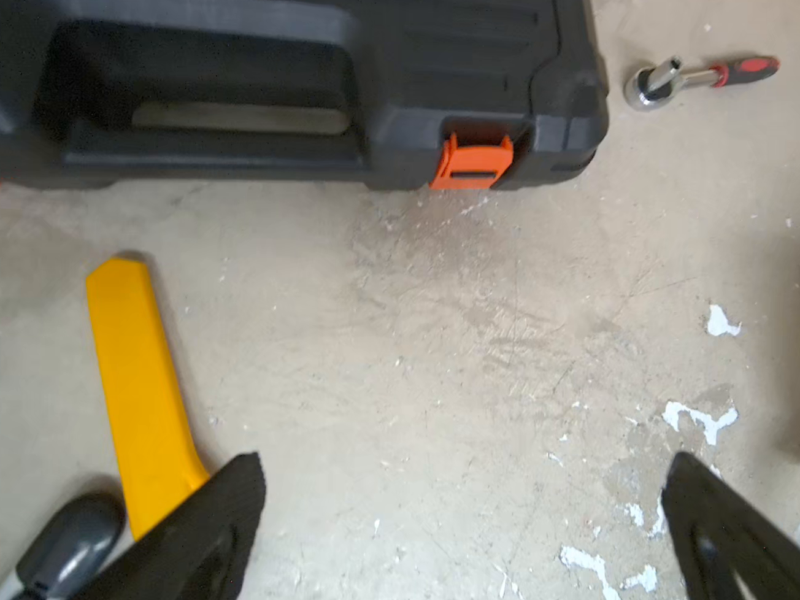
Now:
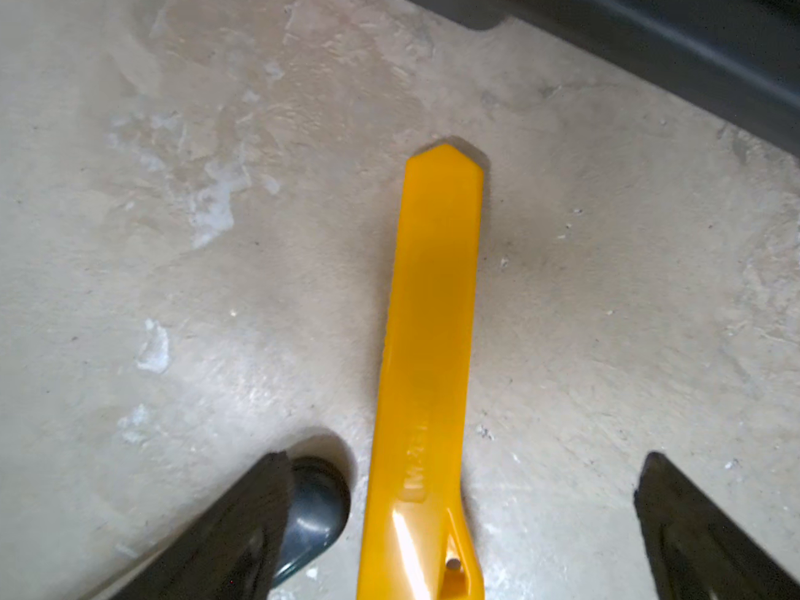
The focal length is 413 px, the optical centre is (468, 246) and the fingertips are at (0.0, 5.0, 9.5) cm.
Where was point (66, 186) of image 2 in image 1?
out of view
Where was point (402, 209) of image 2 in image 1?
[90, 308]
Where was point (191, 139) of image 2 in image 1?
out of view
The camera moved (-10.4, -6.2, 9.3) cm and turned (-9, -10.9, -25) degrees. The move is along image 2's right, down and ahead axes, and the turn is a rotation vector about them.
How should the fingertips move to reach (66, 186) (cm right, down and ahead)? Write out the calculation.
In image 1: out of view, so can't triangulate
Estimated depth ≈ 11.7 cm
Right of the camera = (x - centre x) × depth / focal length = (66 - 468) × 11.7 / 413 = -11.4 cm
Down from the camera = (y - centre y) × depth / focal length = (186 - 246) × 11.7 / 413 = -1.7 cm
From the fingertips = (right, down, depth) - fingertips = (-11.4, -1.7, 11.7) - (0.0, 5.0, 9.5) = (-11.4, -6.7, 2.2) cm
Between the fingers? no
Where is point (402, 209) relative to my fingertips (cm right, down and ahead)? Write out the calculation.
In image 1: (90, 308)
Lens distortion: small
Without the rotation = (90, 308) rotated by (9, 10.9, 25) degrees = (228, 111)
Parallax in x = 228 - 402 = -174 px
Pixels from centre = 228 - 468 = -240 px
Depth = (focal length × move right - pixels from centre × move ahead) / parallax = (413 × (-10.4) - (-240) × 9.3) / (-174) = (-4295.2 - (-2232)) / (-174) = -2063.2 / (-174) = 11.9 cm
Right of the camera = (x - centre x) × depth / focal length = (402 - 468) × 11.9 / 413 = -1.9 cm
Down from the camera = (y - centre y) × depth / focal length = (209 - 246) × 11.9 / 413 = -1.1 cm
From the fingertips = (right, down, depth) - fingertips = (-1.9, -1.1, 11.9) - (0.0, 5.0, 9.5) = (-1.9, -6.1, 2.4) cm
Between the fingers? no
